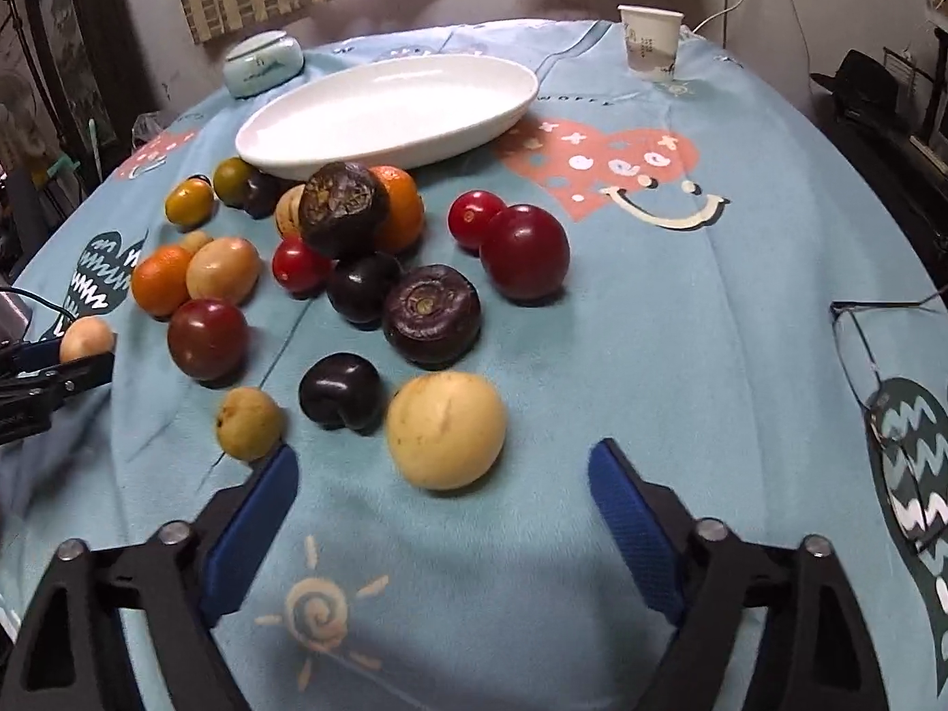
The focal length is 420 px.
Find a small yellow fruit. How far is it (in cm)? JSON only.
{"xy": [88, 335], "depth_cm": 19.1}
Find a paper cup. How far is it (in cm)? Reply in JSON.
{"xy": [653, 30], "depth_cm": 30.7}
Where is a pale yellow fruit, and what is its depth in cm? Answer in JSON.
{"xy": [448, 418], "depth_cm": 11.6}
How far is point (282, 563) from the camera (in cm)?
12.1
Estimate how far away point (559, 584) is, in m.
0.107
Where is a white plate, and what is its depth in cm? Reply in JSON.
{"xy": [407, 113], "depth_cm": 33.7}
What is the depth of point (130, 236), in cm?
30.7
